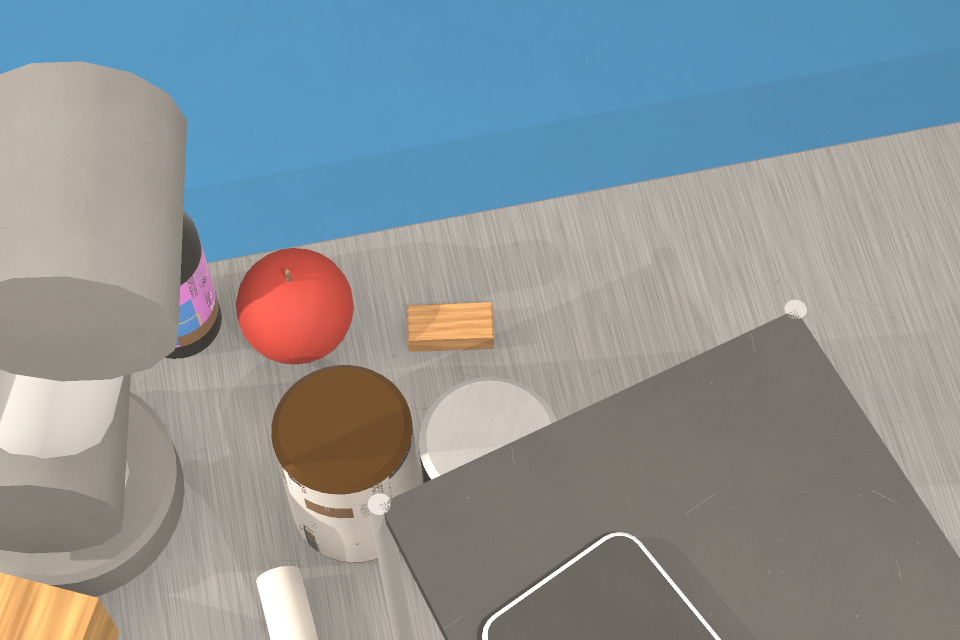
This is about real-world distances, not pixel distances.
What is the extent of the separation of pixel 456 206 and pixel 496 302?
0.912 metres

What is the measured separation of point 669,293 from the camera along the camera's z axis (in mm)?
1124

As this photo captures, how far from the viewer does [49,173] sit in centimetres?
75.5

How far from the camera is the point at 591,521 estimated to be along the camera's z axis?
72.9 cm

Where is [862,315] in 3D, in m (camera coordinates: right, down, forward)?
(0.230, -0.003, 1.114)

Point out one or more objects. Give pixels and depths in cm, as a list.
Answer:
- can [343,455]: 95.9 cm

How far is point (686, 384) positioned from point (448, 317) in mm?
360

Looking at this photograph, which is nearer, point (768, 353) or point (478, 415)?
point (768, 353)

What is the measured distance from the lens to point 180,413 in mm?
1093

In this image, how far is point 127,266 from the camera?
0.748 meters

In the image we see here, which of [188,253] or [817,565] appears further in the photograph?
[188,253]

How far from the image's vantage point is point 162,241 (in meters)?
0.770

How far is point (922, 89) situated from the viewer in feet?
6.846

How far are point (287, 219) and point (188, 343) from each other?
0.936 metres

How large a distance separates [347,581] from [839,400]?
383 mm

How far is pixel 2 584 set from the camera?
0.986 m

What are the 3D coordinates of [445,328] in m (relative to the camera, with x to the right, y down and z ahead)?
(-0.020, 0.005, 1.097)

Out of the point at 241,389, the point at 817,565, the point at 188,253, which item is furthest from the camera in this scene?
the point at 241,389
